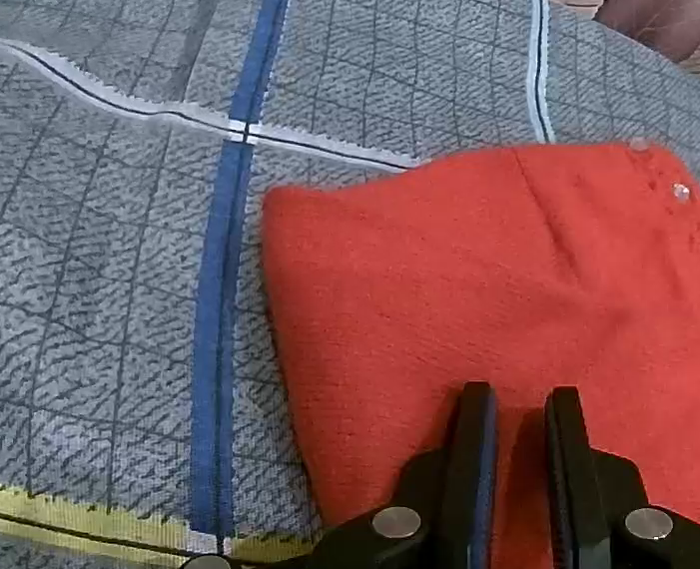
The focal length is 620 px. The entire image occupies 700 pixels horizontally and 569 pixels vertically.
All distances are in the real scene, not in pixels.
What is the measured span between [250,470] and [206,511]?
1.2 cm

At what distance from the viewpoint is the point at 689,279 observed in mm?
168

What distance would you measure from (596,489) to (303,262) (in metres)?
0.070

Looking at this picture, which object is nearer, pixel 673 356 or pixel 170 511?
pixel 170 511

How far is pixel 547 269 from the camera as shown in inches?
5.87

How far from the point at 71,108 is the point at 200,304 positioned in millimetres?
64

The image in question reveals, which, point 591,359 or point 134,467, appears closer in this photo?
point 134,467

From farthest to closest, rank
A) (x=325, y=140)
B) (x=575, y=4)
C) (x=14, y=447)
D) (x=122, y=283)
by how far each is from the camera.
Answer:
(x=575, y=4)
(x=325, y=140)
(x=122, y=283)
(x=14, y=447)

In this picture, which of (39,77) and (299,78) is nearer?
(39,77)

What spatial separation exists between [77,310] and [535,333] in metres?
0.095

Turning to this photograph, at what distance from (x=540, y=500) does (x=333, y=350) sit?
0.153 feet

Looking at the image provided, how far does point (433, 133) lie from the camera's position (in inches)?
7.45

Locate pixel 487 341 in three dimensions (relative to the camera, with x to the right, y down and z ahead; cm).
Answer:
(2.8, 1.2, 12.2)

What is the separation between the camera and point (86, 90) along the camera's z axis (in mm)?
148

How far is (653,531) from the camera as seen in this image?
0.069m

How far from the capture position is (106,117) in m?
0.146

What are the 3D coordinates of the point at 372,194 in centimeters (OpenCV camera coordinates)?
(0.5, -2.2, 15.1)

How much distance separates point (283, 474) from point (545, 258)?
0.284 feet

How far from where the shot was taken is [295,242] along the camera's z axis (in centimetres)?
12.6

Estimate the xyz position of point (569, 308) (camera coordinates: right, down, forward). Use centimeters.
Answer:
(5.0, 0.6, 13.5)

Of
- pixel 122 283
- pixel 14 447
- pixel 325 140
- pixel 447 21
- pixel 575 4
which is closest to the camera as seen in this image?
pixel 14 447

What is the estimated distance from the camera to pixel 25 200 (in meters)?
0.122

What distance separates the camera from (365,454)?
104 mm
